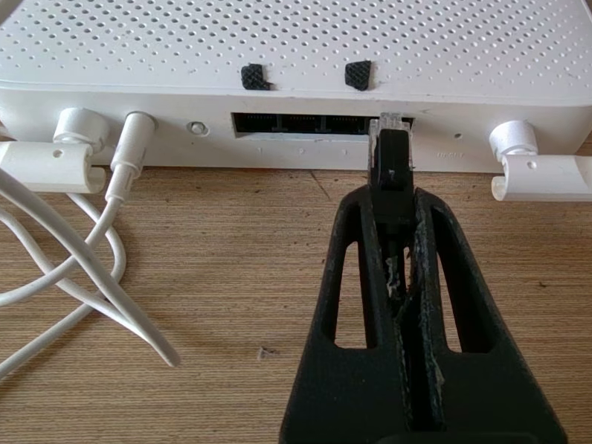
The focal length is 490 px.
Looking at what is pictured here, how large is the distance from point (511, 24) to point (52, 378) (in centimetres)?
16.2

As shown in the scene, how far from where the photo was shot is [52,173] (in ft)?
0.439

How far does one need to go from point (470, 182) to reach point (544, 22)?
55 millimetres

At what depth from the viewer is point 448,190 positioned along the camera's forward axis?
0.156m

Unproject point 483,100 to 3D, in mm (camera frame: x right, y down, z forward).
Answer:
(53, -34, 132)

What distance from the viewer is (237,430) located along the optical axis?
4.65 inches

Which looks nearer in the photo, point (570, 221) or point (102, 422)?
point (102, 422)

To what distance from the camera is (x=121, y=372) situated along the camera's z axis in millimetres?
127

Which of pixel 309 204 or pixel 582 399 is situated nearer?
pixel 582 399

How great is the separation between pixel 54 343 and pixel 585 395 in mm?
139

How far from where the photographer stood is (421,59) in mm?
137

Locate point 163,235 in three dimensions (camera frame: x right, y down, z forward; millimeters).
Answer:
(-38, 4, 149)

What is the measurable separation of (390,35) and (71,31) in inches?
3.66

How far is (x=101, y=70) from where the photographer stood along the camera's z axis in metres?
0.141

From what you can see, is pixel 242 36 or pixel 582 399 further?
pixel 242 36

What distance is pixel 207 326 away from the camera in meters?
0.133

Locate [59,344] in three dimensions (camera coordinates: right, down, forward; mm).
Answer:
(-60, 32, 132)

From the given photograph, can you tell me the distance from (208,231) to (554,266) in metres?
0.105

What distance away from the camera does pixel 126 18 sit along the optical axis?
153 millimetres

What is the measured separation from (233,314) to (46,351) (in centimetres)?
4.8

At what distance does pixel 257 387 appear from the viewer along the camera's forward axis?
0.123 metres
